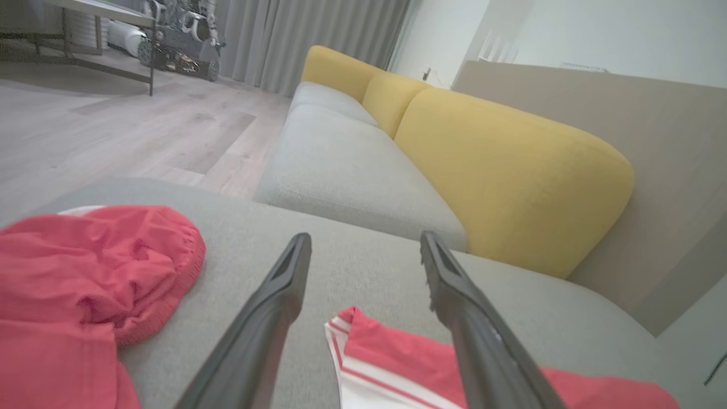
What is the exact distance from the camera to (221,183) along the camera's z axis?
1.166 meters

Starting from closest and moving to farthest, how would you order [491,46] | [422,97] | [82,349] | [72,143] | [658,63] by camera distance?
1. [82,349]
2. [658,63]
3. [72,143]
4. [422,97]
5. [491,46]

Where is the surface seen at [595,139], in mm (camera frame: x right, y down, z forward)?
(567, -190, 660)

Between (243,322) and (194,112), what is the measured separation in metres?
2.163

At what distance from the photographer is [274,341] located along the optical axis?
0.068 meters

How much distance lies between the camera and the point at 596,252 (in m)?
0.776

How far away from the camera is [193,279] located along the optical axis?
25.5 cm

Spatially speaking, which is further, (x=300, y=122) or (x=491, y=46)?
(x=491, y=46)

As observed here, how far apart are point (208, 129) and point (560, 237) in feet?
5.882

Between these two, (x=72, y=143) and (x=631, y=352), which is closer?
(x=631, y=352)

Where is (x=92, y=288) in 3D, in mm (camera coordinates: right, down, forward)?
(-186, 49, 182)

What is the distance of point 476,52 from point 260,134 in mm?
1477

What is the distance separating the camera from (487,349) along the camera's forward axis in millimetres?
62

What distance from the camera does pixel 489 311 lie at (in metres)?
0.070

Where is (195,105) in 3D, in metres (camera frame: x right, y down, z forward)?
(-1.190, -0.789, 1.929)

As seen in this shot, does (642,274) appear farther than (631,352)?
Yes

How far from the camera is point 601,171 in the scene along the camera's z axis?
633 mm

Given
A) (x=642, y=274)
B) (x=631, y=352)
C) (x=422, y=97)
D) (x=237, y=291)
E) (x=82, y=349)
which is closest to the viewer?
(x=82, y=349)

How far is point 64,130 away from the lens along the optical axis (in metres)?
1.069

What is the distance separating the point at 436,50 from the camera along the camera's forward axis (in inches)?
83.60

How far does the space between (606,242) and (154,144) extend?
1.762 metres

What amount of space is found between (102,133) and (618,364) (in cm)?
179.2

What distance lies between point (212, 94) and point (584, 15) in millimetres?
2577
